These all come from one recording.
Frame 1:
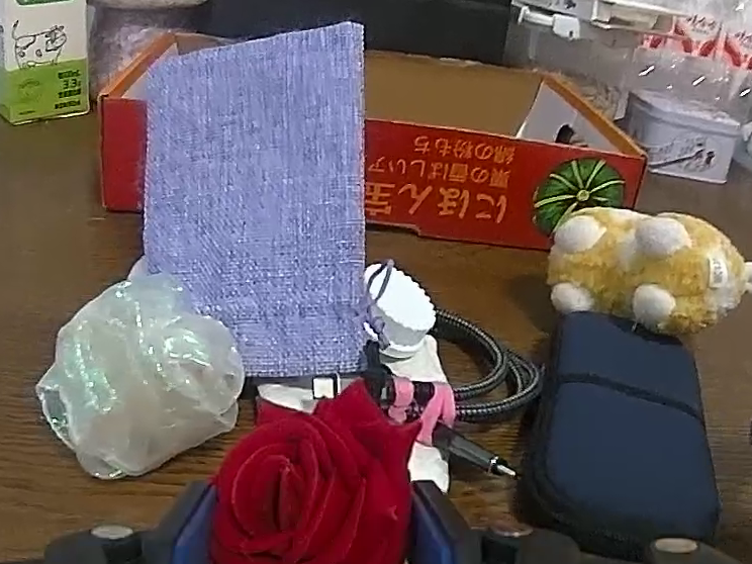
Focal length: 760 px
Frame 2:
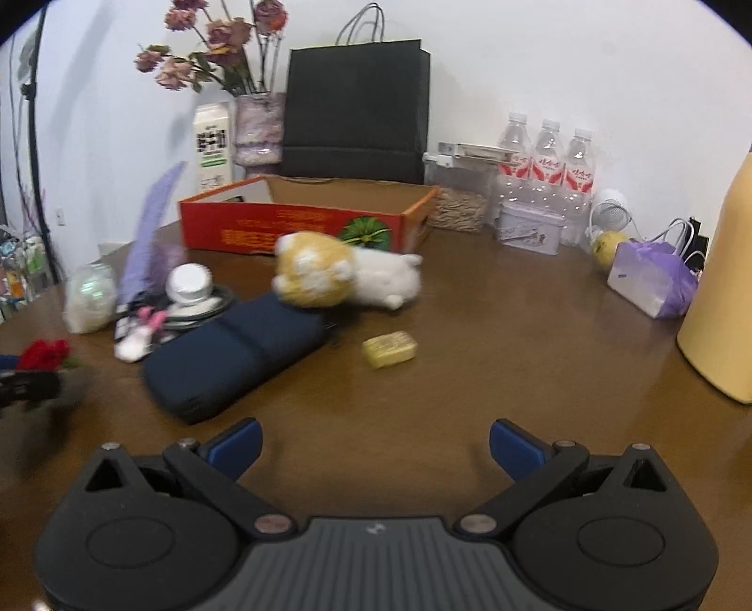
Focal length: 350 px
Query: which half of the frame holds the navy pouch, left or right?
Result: left
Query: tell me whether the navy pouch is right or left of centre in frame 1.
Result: right
